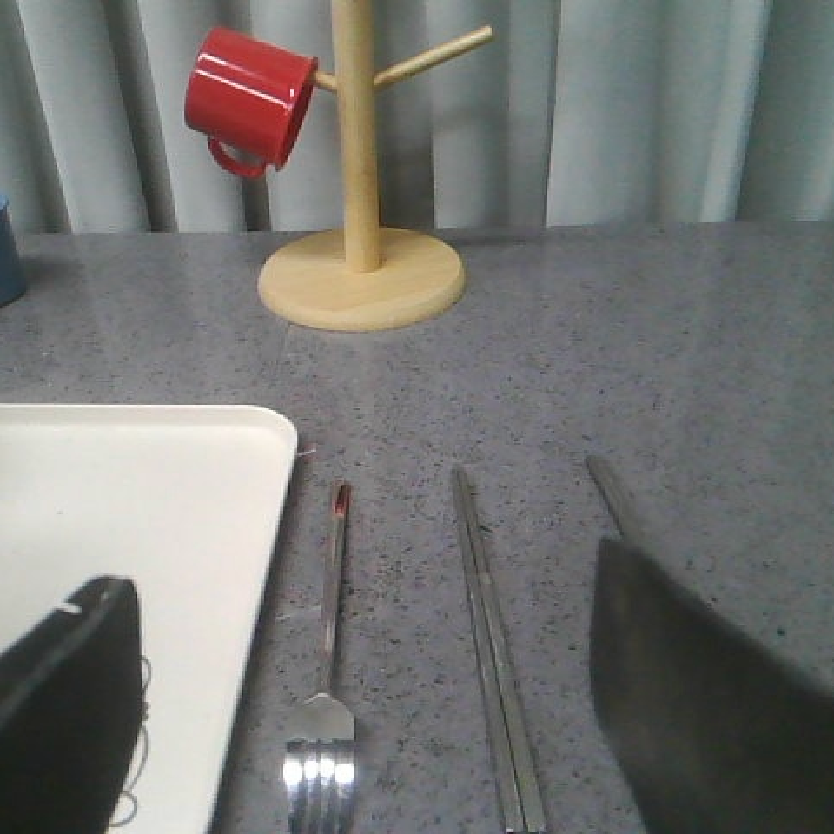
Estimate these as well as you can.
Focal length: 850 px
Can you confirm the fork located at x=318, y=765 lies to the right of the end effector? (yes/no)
No

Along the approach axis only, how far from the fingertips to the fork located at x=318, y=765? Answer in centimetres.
Approx. 13.7 centimetres.

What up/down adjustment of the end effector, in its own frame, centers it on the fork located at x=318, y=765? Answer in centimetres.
Down by 15.4 centimetres.

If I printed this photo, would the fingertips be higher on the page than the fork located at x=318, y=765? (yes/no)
Yes.

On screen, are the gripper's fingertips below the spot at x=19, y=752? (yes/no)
No.

